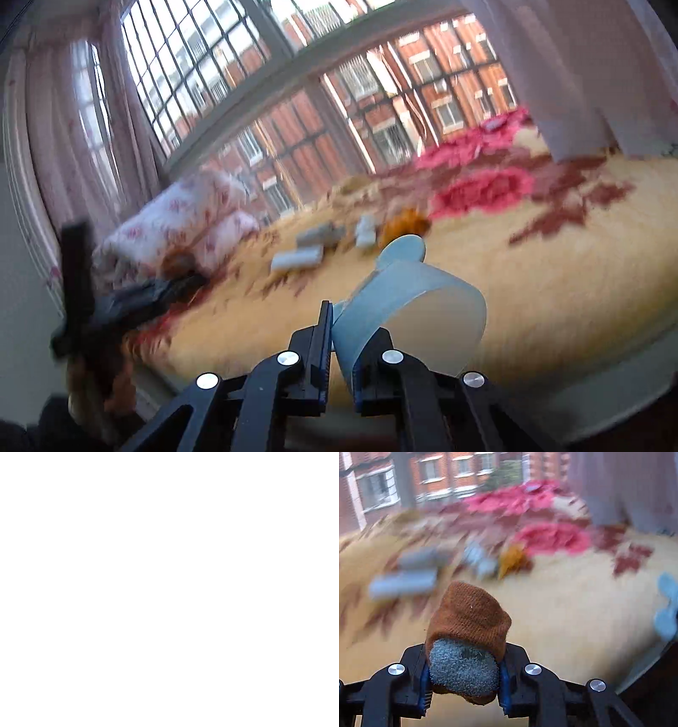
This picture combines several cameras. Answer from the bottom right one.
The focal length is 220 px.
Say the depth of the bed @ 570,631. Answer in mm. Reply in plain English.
Measured from the camera, the bed @ 570,631 is 268 mm away.
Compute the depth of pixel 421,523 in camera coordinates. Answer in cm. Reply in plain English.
In camera coordinates, pixel 421,523 has a depth of 59.8 cm.
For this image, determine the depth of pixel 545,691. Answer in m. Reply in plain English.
The distance between the lens and pixel 545,691 is 0.071 m.
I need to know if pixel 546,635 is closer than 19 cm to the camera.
No
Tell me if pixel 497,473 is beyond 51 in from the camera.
No
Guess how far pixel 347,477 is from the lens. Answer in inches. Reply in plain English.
Seen from the camera, pixel 347,477 lies at a depth of 22.4 in.
